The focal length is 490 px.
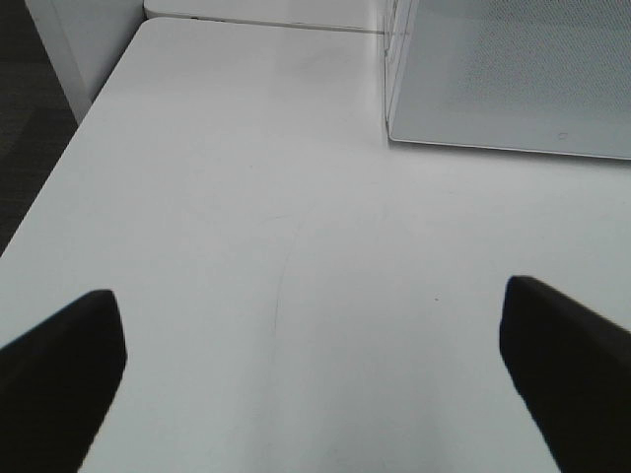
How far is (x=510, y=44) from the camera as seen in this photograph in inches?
17.04

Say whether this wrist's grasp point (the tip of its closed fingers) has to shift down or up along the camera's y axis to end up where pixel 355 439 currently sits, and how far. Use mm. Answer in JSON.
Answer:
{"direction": "down", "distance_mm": 124}

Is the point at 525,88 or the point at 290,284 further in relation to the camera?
the point at 525,88

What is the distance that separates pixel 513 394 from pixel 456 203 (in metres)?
0.194

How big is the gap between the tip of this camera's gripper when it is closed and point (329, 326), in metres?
0.284

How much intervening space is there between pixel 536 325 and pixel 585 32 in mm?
410

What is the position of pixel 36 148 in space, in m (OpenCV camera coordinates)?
(-0.850, -0.205, 1.509)

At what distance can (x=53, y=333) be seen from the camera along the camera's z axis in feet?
0.312

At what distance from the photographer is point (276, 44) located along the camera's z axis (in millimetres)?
683

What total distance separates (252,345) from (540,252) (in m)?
0.278

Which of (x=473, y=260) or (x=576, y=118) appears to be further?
(x=576, y=118)

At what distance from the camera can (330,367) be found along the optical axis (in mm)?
375

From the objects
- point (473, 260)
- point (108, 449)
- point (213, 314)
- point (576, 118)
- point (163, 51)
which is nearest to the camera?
point (108, 449)

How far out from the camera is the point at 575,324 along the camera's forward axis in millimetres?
93

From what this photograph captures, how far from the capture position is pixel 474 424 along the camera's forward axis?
1.153 ft

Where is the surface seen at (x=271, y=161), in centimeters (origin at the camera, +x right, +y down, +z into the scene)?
(-4.6, -5.8, 52.7)

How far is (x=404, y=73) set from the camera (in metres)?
0.467

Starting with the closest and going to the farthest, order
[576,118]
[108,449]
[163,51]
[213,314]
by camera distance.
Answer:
[108,449] → [213,314] → [576,118] → [163,51]

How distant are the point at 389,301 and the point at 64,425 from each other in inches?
13.45

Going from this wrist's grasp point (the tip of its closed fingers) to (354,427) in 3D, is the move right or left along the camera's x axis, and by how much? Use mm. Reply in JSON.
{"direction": "right", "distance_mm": 29}

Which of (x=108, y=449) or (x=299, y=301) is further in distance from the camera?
(x=299, y=301)

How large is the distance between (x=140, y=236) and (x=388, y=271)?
0.230 m

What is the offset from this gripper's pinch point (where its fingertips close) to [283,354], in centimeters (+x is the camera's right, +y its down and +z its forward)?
(-2.4, 7.7, 25.9)

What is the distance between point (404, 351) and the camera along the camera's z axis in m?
0.386

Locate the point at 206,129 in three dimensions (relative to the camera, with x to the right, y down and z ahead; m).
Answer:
(-0.123, -0.098, 0.557)

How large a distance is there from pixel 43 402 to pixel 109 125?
51.8cm

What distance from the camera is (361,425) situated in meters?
0.347
